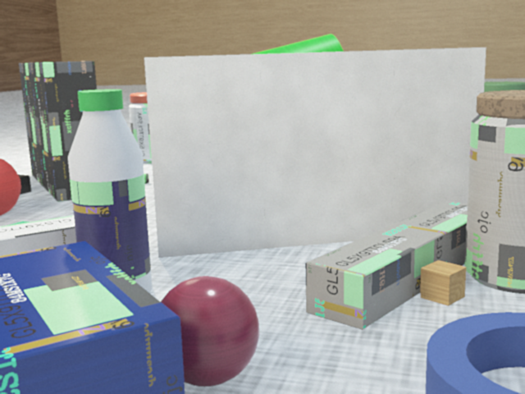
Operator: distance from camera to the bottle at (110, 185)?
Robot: approximately 16.7 inches
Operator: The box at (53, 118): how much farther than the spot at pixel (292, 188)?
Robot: approximately 7.8 inches
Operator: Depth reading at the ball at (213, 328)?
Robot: approximately 11.8 inches
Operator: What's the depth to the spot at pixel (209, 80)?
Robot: approximately 20.3 inches
